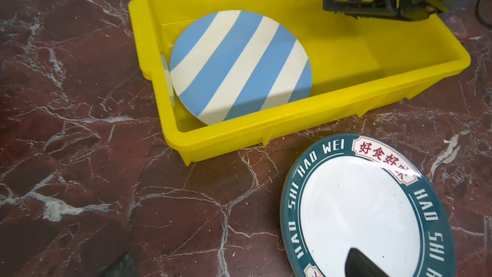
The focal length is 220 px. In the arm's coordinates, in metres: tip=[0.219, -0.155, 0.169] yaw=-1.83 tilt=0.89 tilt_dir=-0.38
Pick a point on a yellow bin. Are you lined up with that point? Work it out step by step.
Yellow bin: at (378, 61)
Spot straight below the gripper: (216, 247)
Gap right in the picture ≈ 0.261 m
Gap up in the picture ≈ 0.263 m
Picture right, in the arm's axes = (cos(yaw), sin(yaw)) = (cos(-1.83), sin(-1.83)) = (-0.256, -0.967)
Picture up, in the arm's axes = (-sin(yaw), cos(yaw)) = (0.967, -0.256)
Move = gap right × picture right + gap up × picture up = 0.261 × (-0.256, -0.967) + 0.263 × (0.967, -0.256) = (0.188, -0.320) m
Goal = tip + move = (0.219, -0.155) + (0.188, -0.320) = (0.407, -0.475) m
Length of the move = √(0.188² + (-0.320)²) = 0.371 m
Lined up (within 0.02 m)? 0.371 ≥ 0.02, so no
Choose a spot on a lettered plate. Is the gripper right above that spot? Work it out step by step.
Lettered plate: at (358, 198)
Spot straight below the gripper: (216, 247)
Gap right in the picture ≈ 0.177 m
Gap up in the picture ≈ 0.051 m
Picture right, in the arm's axes = (cos(yaw), sin(yaw)) = (cos(-1.83), sin(-1.83)) = (-0.256, -0.967)
Picture up, in the arm's axes = (-sin(yaw), cos(yaw)) = (0.967, -0.256)
Move = gap right × picture right + gap up × picture up = 0.177 × (-0.256, -0.967) + 0.051 × (0.967, -0.256) = (0.004, -0.184) m
Goal = tip + move = (0.219, -0.155) + (0.004, -0.184) = (0.223, -0.339) m
Length of the move = √(0.004² + (-0.184)²) = 0.184 m
Lined up (within 0.02 m)? 0.184 ≥ 0.02, so no
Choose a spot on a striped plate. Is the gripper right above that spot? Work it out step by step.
Striped plate: at (240, 65)
Spot straight below the gripper: (216, 247)
Gap right in the picture ≈ 0.025 m
Gap up in the picture ≈ 0.225 m
Picture right, in the arm's axes = (cos(yaw), sin(yaw)) = (cos(-1.83), sin(-1.83)) = (-0.256, -0.967)
Picture up, in the arm's axes = (-sin(yaw), cos(yaw)) = (0.967, -0.256)
Move = gap right × picture right + gap up × picture up = 0.025 × (-0.256, -0.967) + 0.225 × (0.967, -0.256) = (0.211, -0.082) m
Goal = tip + move = (0.219, -0.155) + (0.211, -0.082) = (0.430, -0.237) m
Length of the move = √(0.211² + (-0.082)²) = 0.226 m
Lined up (within 0.02 m)? 0.226 ≥ 0.02, so no
